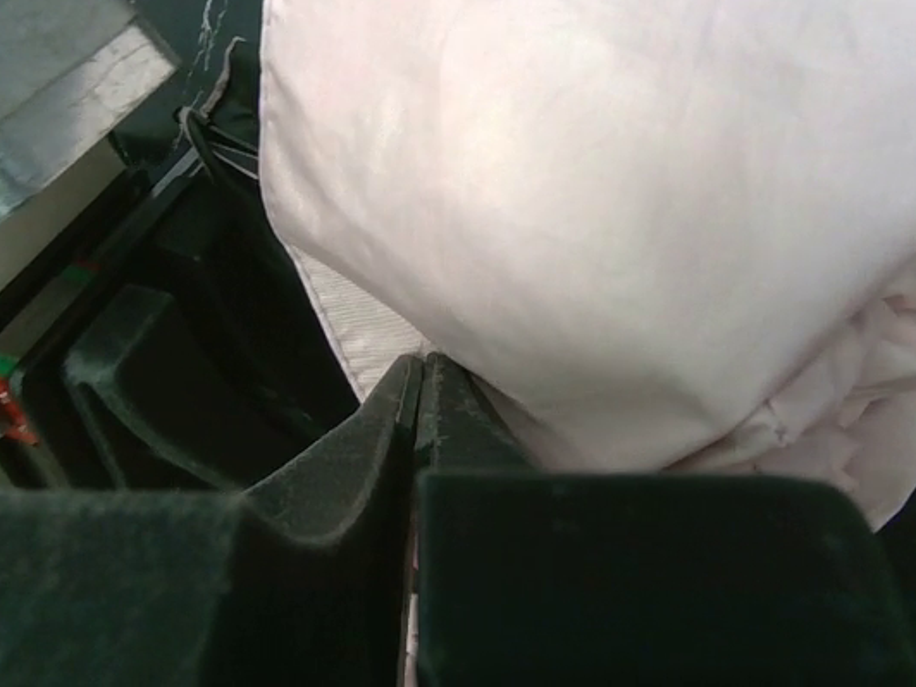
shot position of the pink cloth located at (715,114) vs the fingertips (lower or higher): Higher.
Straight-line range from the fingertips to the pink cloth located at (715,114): 7.5 centimetres.
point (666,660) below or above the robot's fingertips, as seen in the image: Below.
